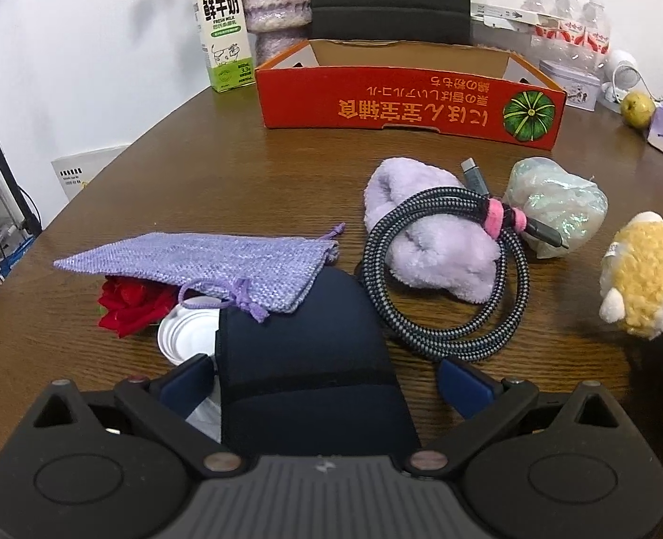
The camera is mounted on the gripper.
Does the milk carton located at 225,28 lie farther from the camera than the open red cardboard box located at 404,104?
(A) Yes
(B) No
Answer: A
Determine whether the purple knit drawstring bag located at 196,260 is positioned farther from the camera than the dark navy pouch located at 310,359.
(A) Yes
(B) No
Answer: A
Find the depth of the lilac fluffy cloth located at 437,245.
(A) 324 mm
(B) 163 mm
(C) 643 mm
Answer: B
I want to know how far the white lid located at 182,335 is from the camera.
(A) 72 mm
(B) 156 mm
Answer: B
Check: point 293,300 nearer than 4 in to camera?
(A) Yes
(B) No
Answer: B
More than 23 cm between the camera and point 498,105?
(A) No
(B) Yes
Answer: B
